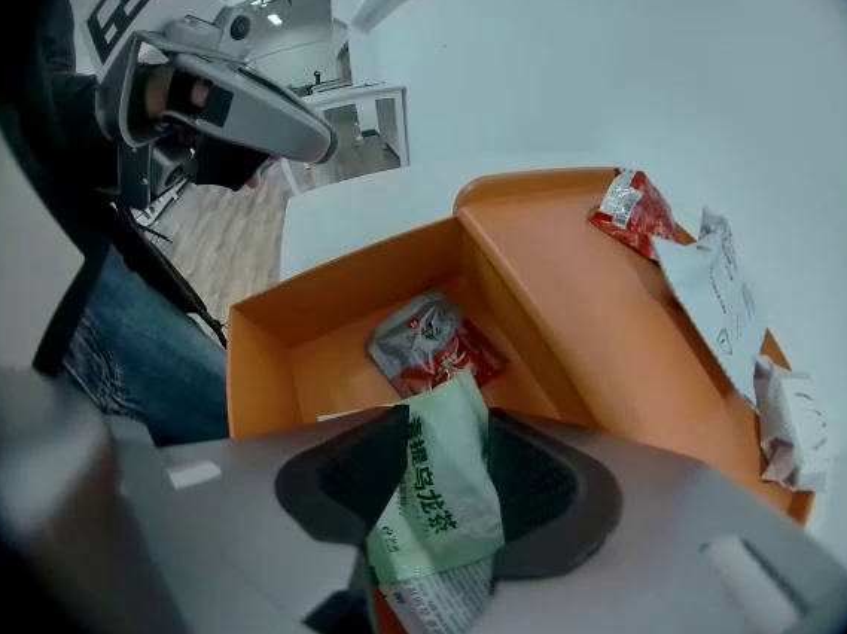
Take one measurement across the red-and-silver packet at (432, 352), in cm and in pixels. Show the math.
Real size ~ 5.9 cm
Edges: (392, 384), (471, 323)
Size in pixels = sqrt((471 - 392)**2 + (384 - 323)**2) = 100 px
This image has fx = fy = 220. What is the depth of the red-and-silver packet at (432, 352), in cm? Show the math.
Depth = focal length * real size / size in pixels = 220 * 5.9 / 100 = 13.0 cm
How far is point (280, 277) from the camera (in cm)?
17.1
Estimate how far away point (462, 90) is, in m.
0.730
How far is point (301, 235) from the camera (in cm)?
20.2
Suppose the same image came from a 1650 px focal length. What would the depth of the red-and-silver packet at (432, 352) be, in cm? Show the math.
Depth = focal length * real size / size in pixels = 1650 * 5.9 / 100 = 97.3 cm
